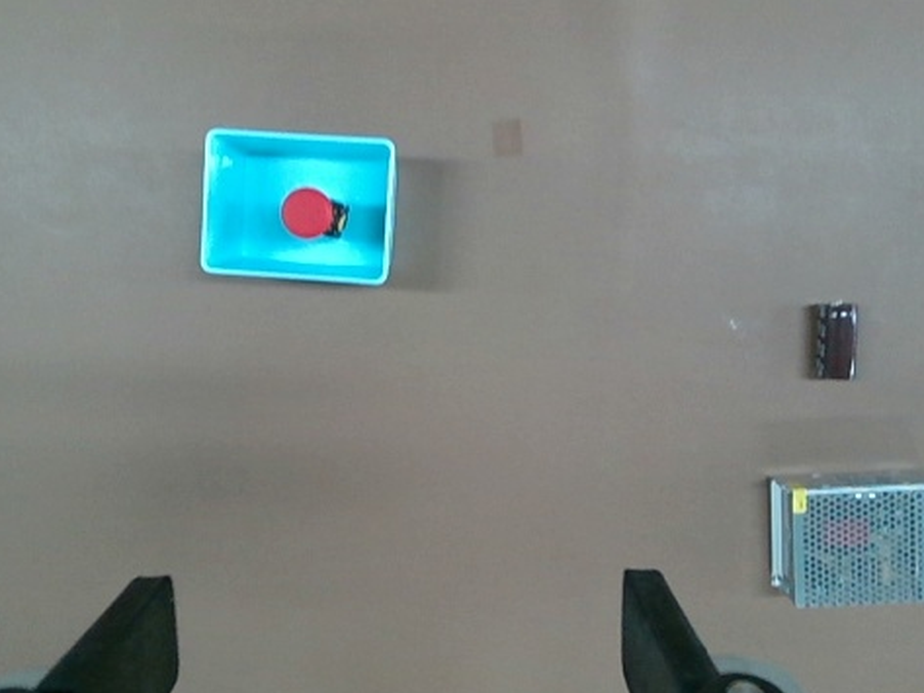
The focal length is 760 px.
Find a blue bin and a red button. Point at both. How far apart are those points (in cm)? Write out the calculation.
Blue bin: at (252, 170), depth ≈ 62.8 cm
Red button: at (303, 209), depth ≈ 55.5 cm
Offset in the image plane ≈ 7.0 cm
Depth offset = 62.8 - 55.5 = 7.3 cm
Distance = √(offset in the image plane² + depth offset²) = √(7.0² + 7.3²) = 10.1 cm
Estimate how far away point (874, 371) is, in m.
0.625
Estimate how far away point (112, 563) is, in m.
0.669
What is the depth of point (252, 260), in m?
0.622
